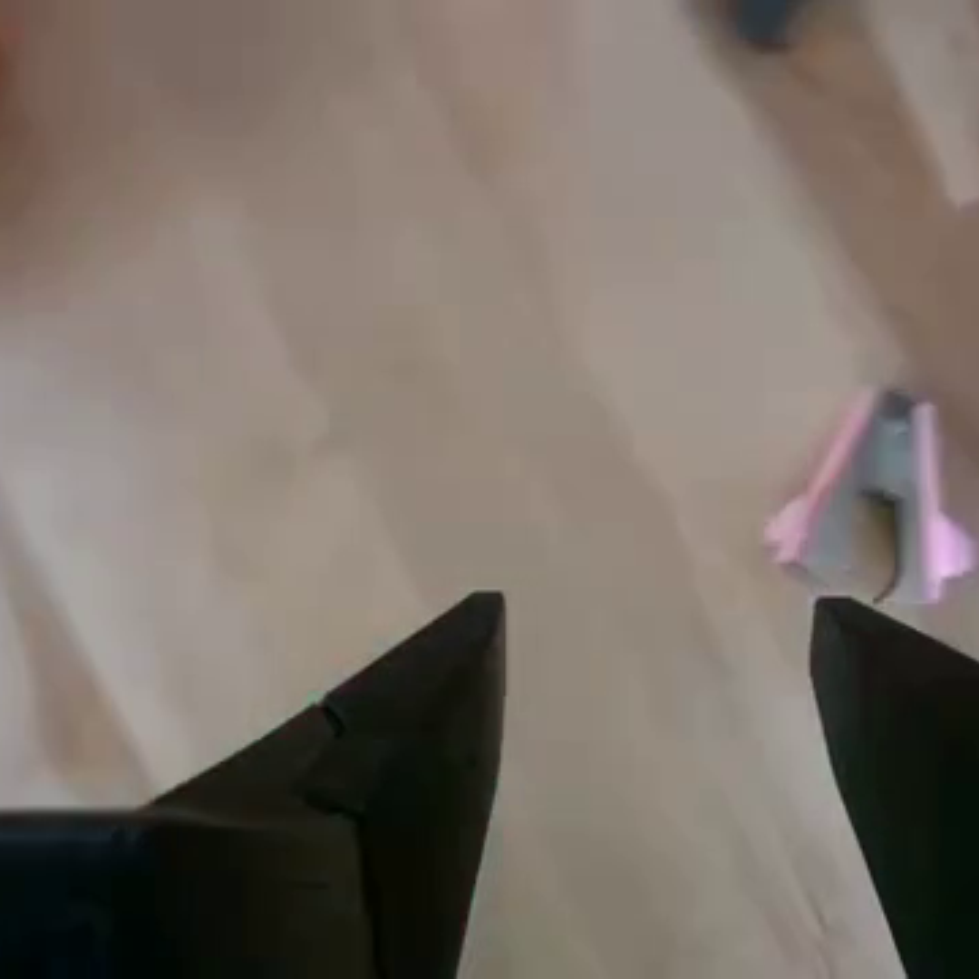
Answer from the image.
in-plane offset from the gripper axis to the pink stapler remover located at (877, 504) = 2.6 inches right and 1.2 inches down
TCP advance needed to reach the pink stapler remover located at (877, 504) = 5.2 inches
